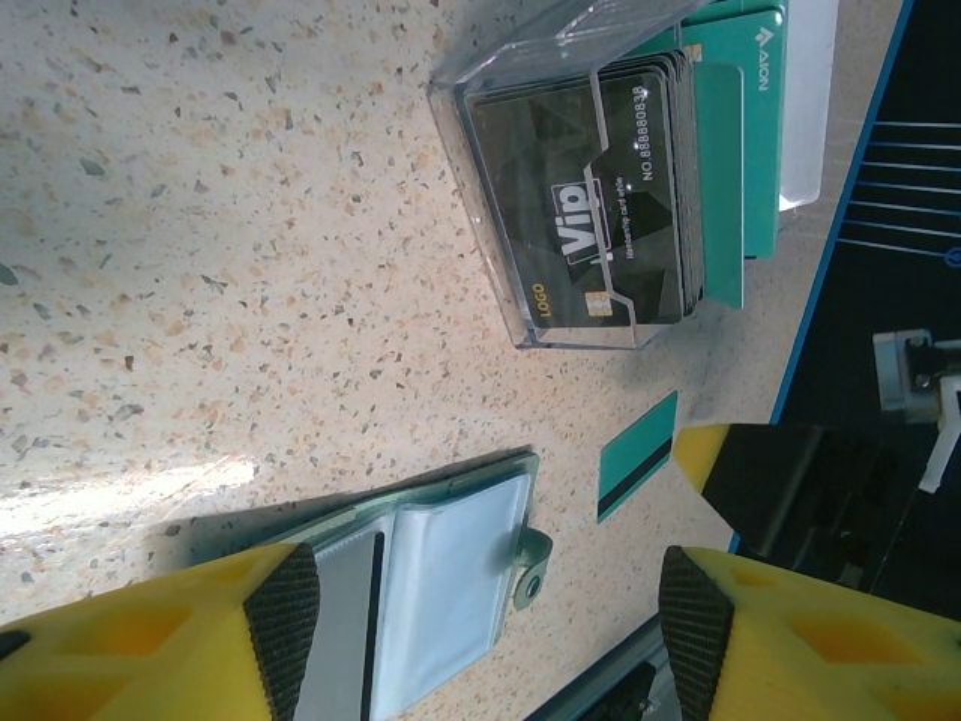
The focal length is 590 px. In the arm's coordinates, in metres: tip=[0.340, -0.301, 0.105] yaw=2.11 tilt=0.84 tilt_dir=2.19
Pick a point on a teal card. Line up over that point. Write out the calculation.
Teal card: pixel (638, 451)
Where the gripper would land: (222, 395)
Gap right in the picture ~ 0.233 m
Gap up in the picture ~ -0.124 m
Picture right, in the arm's axes = (cos(yaw), sin(yaw)) = (cos(2.11), sin(2.11)) = (-0.513, 0.858)
Picture up, in the arm's axes = (-sin(yaw), cos(yaw)) = (-0.858, -0.513)
Move = gap right * picture right + gap up * picture up = 0.233 * (-0.513, 0.858) + (-0.124) * (-0.858, -0.513) = (-0.013, 0.264) m
Target = tip + move = (0.340, -0.301) + (-0.013, 0.264) = (0.327, -0.037) m
Distance to move = sqrt((-0.013)**2 + 0.264**2) = 0.264 m
Lined up before the move (within 0.02 m)? 0.264 >= 0.02, so no
